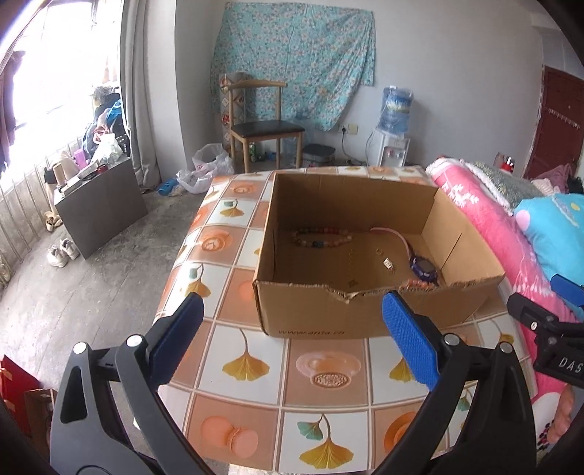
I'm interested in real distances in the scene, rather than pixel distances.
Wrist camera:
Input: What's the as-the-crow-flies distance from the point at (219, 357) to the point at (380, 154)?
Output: They're about 180.7 cm apart.
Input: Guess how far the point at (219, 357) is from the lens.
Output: Roughly 22.3 cm from the viewpoint.
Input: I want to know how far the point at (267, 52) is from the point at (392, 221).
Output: Around 176.5 cm, point to point.
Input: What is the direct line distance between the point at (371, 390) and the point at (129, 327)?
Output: roughly 89.7 cm
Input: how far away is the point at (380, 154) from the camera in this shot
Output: The camera is 164.8 cm from the point at (380, 154).
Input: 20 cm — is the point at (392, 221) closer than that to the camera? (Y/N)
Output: N
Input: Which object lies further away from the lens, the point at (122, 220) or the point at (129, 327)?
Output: The point at (122, 220) lies farther out.
